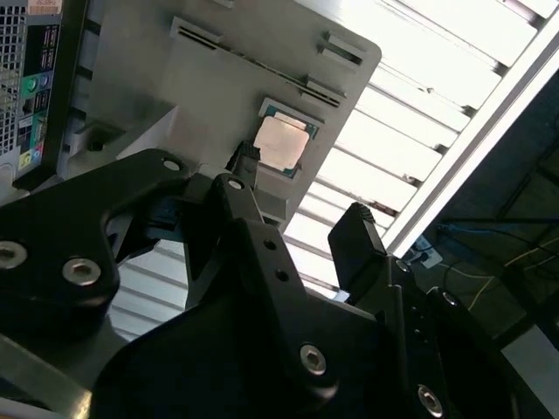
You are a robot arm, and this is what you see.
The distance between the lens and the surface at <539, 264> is 1377 mm.
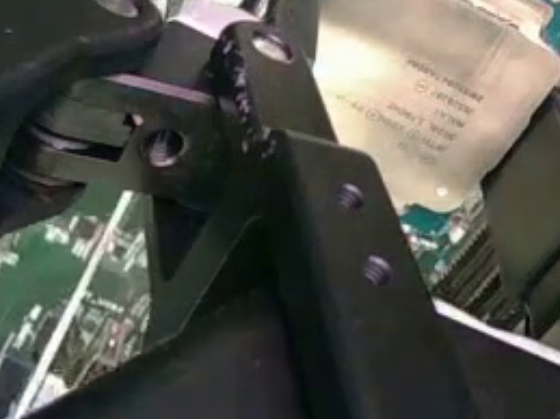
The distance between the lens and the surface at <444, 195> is 159 mm.
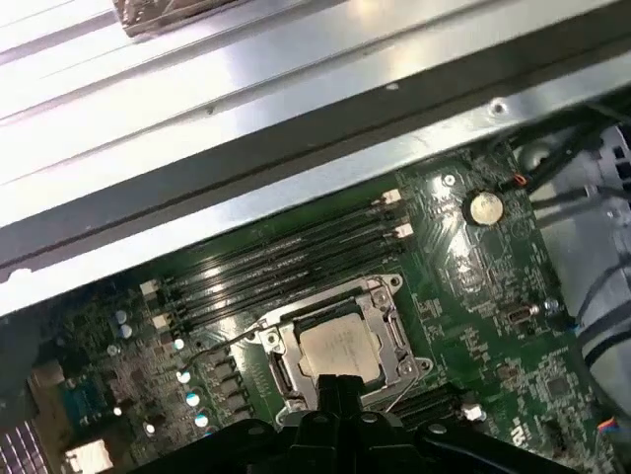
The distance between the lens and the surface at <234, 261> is 239 mm.
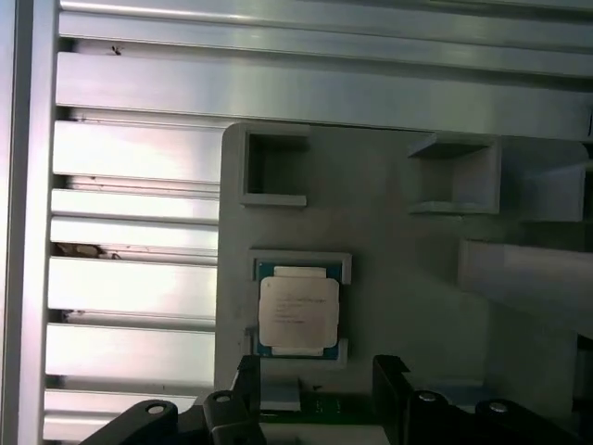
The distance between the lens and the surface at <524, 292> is 159 mm.
